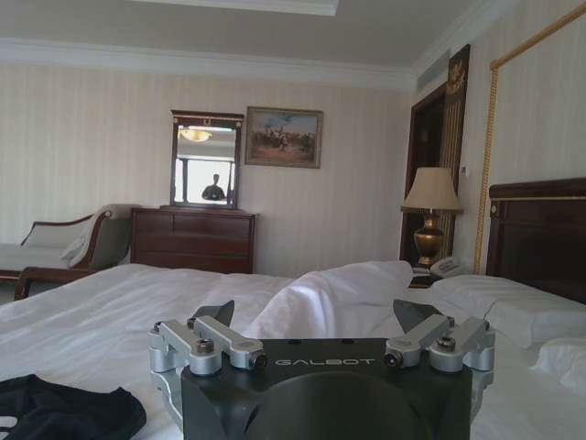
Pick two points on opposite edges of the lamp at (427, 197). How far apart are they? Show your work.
Actual size ≈ 57.2 cm
Edges: (419, 168), (441, 244)
Size in the image = √((441 − 419)² + (244 − 168)²) = 79 px
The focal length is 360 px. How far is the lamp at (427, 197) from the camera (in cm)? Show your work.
Distance from the camera = focal length × actual size ÷ size in the image = 360 × 57.2 ÷ 79 = 260.7 cm
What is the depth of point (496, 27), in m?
2.315
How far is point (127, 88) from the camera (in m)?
3.738
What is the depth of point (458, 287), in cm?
175.6
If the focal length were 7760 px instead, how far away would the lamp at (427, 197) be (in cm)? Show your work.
Distance from the camera = focal length × actual size ÷ size in the image = 7760 × 57.2 ÷ 79 = 5618.6 cm
